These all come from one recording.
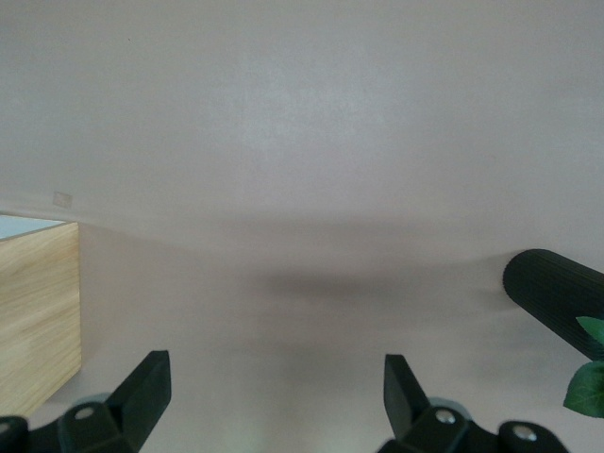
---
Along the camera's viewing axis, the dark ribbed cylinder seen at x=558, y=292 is 16.9 inches out.
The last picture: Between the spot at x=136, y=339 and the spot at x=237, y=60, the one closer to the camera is the spot at x=237, y=60.
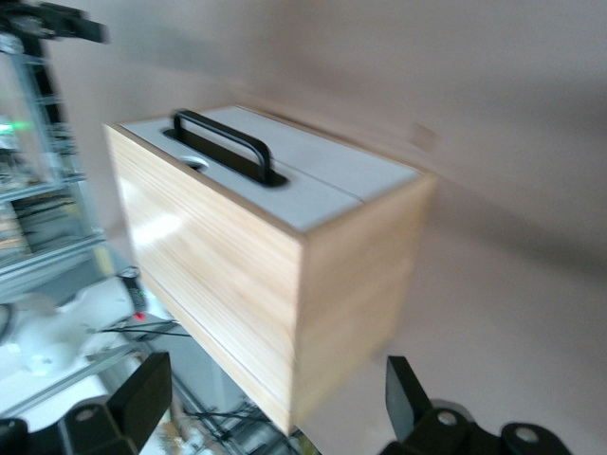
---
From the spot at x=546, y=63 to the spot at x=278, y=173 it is 9.6 inches.
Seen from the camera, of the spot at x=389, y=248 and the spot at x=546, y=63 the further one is the spot at x=389, y=248.
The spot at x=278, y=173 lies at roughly 14.0 inches from the camera.
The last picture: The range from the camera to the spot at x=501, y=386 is 16.9 inches.
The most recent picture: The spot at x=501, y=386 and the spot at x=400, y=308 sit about 5.7 inches from each other.
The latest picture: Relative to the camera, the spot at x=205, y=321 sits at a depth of 17.6 inches.
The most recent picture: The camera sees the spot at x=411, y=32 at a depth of 14.0 inches.
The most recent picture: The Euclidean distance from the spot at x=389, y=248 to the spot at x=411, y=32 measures 8.5 inches.
